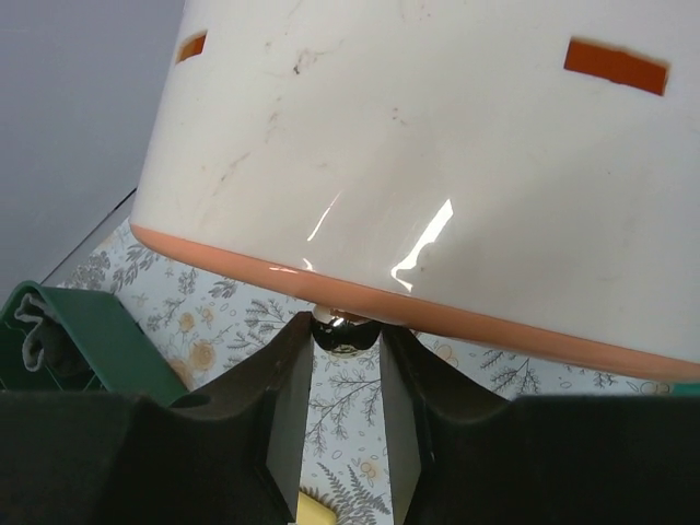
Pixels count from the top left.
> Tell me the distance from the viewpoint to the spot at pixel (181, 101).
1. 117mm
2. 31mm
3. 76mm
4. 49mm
1. 117mm
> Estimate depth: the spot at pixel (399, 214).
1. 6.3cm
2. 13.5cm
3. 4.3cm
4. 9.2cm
4. 9.2cm
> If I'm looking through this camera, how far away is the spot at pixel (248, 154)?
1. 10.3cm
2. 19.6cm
1. 10.3cm
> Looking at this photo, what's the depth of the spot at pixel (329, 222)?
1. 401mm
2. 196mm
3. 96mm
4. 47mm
3. 96mm
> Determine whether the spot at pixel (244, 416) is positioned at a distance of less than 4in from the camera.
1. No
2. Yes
2. Yes
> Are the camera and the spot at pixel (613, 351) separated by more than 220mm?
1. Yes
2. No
2. No
